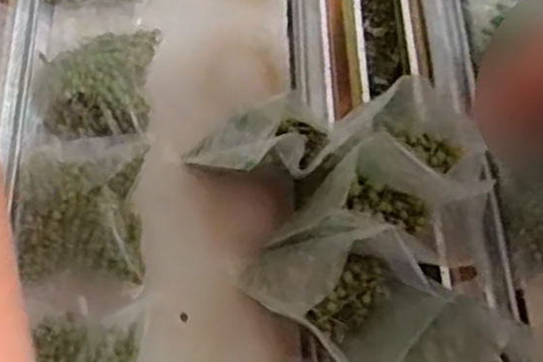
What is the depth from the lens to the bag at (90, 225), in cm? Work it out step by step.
Edges: (91, 138), (92, 315)
Actual span across the view ≈ 10.1 cm
Apparent span = √((92 - 91)² + (315 - 138)²) = 177 px
Focal length ≈ 730 px
Depth = focal length × actual span / apparent span = 730 × 10.1 / 177 = 41.7 cm
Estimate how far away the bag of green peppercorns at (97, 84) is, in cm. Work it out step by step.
Edges: (35, 84), (144, 84)
Actual span across the view ≈ 6.8 cm
Apparent span = 144 - 35 = 109 px
Depth = focal length × actual span / apparent span = 730 × 6.8 / 109 = 45.5 cm
